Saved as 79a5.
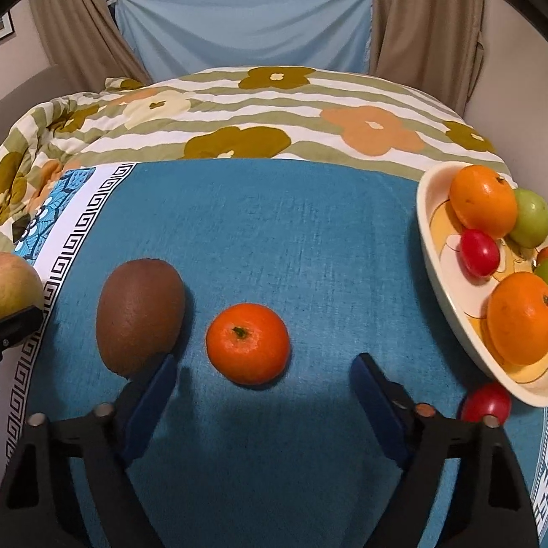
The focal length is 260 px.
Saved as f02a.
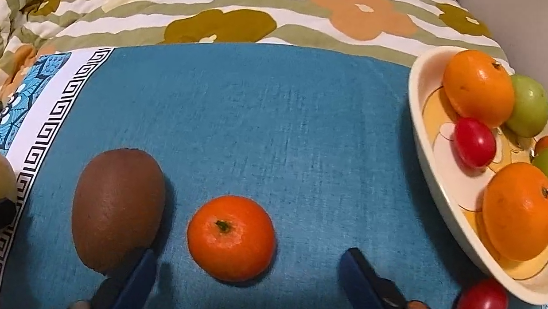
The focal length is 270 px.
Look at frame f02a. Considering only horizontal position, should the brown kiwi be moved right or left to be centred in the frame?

right

